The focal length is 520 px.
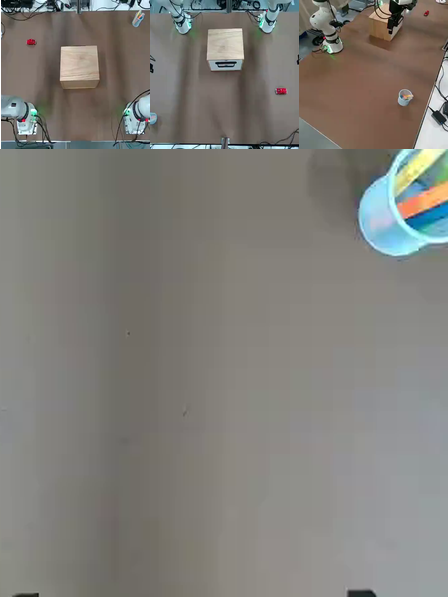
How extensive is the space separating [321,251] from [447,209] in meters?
0.125

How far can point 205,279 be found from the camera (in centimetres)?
54.3

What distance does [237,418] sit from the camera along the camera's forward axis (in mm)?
553

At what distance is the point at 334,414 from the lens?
556 mm

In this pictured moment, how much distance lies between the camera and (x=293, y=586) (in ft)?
1.859

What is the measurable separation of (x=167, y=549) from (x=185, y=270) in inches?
11.86

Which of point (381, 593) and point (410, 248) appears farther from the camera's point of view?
point (381, 593)

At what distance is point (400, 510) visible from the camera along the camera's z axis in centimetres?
56.6

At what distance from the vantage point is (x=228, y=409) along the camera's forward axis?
1.811ft

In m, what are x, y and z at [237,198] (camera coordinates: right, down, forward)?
(0.014, -0.177, 0.539)

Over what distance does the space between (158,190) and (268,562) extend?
0.413 m

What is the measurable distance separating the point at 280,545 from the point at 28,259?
40.4 centimetres

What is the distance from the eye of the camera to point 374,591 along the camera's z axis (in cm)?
57.0

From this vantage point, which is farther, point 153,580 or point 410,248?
point 153,580

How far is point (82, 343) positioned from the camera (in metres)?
0.542

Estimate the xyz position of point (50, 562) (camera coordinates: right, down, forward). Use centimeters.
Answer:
(-19.1, 20.9, 55.5)

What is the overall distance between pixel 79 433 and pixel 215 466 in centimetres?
15.0

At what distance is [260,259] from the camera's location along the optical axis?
0.544 meters

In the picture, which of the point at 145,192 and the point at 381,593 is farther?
the point at 381,593

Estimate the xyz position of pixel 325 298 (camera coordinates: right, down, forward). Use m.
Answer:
(0.106, -0.078, 0.549)

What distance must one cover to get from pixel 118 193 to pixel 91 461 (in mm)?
277
